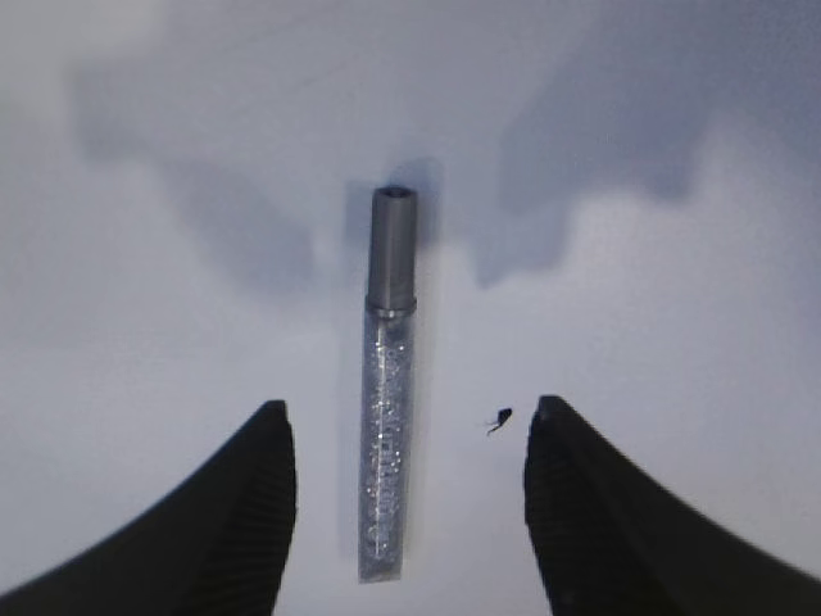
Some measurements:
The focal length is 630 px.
**Question:** Report the depth value at the silver glitter colored glue stick near <389, 384>.
**Answer:** Around 17.5 centimeters.

**Question:** aim check on the silver glitter colored glue stick near <389, 384>, tolerance 1 centimeter
**Answer:** No.

